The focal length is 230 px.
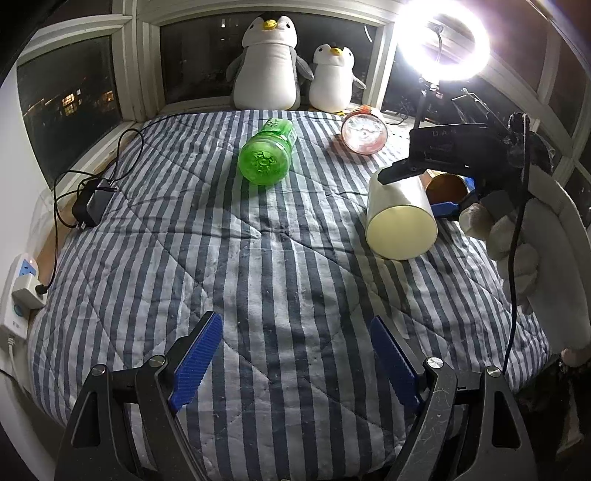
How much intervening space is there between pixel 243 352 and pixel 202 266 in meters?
0.093

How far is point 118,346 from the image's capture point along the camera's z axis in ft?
0.477

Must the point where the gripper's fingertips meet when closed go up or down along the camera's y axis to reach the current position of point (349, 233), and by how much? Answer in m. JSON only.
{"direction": "up", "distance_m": 0.056}

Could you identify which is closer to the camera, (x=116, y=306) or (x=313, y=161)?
(x=116, y=306)

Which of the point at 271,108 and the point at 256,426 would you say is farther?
the point at 271,108

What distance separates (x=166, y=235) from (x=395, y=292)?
0.826 ft

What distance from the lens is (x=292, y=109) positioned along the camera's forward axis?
0.519m

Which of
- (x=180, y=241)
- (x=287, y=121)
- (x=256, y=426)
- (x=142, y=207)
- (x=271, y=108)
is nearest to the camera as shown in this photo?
(x=256, y=426)

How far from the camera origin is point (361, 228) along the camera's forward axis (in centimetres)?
25.9

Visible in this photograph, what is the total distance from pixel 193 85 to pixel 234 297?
0.704 meters

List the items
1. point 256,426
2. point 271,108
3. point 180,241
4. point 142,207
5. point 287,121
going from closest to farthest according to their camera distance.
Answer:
point 256,426 → point 180,241 → point 142,207 → point 287,121 → point 271,108

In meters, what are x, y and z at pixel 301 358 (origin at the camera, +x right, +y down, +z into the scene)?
(0.004, 0.084, 0.166)

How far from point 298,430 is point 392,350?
0.108 m

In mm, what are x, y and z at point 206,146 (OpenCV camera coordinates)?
(-162, -189, 354)

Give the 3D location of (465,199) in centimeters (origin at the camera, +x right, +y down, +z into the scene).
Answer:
(19.5, -6.1, 20.5)

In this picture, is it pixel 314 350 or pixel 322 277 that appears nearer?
pixel 314 350

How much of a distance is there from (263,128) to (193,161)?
5.07 inches

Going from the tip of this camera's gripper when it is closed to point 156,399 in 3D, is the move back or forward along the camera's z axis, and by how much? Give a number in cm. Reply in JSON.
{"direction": "back", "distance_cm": 8.5}

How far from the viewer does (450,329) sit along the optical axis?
18.3 centimetres

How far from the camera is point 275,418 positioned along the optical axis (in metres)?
0.136

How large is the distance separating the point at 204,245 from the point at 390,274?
0.195 metres

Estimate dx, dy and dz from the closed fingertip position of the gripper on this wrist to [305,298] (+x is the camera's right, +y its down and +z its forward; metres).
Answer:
(0.008, 0.006, 0.067)

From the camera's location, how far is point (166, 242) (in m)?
0.220

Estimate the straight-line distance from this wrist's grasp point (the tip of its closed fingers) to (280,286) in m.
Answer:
0.073

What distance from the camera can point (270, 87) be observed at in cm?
44.1

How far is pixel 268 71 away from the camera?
41.2 cm

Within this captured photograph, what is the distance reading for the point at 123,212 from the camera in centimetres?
24.4
